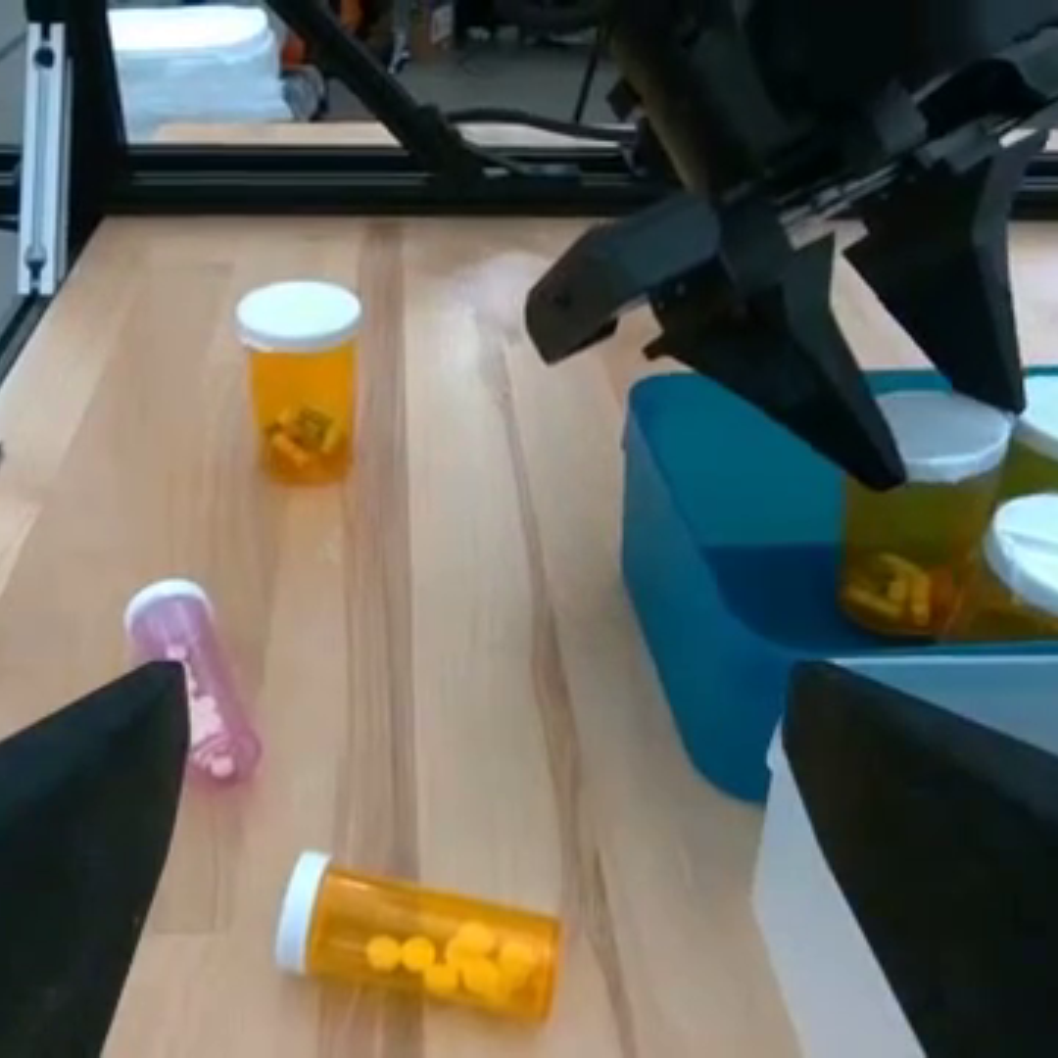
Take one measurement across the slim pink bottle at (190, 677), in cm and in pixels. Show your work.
Real size ~ 6.5 cm
Endpoints: (156, 582), (228, 784)
Apparent size = sqrt((228 - 156)**2 + (784 - 582)**2) = 214 px
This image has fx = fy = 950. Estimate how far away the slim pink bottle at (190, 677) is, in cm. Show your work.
Distance = focal length * real size / apparent size = 950 * 6.5 / 214 = 28.9 cm
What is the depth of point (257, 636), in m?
0.310
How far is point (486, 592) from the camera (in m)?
0.326
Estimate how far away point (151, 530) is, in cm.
35.1
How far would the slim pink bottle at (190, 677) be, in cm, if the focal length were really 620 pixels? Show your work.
Distance = focal length * real size / apparent size = 620 * 6.5 / 214 = 18.8 cm
